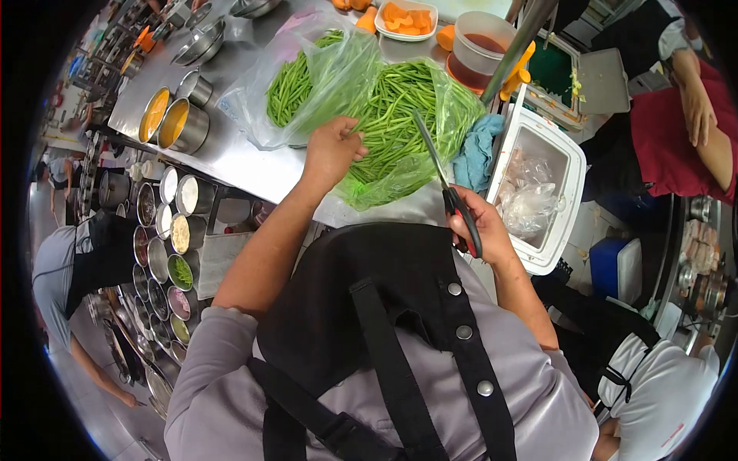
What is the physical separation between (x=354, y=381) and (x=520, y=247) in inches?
25.40

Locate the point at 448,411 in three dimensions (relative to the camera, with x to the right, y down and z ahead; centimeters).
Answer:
(4.2, 13.4, 13.0)

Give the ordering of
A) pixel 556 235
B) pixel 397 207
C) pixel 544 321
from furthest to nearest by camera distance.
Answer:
pixel 556 235, pixel 397 207, pixel 544 321

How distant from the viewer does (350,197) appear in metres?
0.428

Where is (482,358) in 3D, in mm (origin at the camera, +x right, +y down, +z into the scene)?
(78, 113, 168)

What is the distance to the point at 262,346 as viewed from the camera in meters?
0.175

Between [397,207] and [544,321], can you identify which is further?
[397,207]

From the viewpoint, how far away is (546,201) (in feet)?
1.965

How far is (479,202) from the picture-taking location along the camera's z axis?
331mm

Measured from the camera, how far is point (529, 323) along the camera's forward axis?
0.316 metres

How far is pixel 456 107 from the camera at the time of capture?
0.410m

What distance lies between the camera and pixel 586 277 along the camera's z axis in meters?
1.248

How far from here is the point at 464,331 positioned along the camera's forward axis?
18.6cm

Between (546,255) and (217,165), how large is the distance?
3.221ft

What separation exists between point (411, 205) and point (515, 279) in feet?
0.792

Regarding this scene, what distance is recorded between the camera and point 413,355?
17.7cm

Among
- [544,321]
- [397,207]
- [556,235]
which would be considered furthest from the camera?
[556,235]

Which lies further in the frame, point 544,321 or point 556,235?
point 556,235

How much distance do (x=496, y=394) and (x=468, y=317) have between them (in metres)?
0.081

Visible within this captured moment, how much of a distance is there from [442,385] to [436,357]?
0.027 meters

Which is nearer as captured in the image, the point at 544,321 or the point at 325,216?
the point at 544,321

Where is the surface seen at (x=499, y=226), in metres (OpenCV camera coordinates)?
(0.159, 0.000, 0.321)

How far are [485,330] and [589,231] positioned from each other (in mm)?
1712
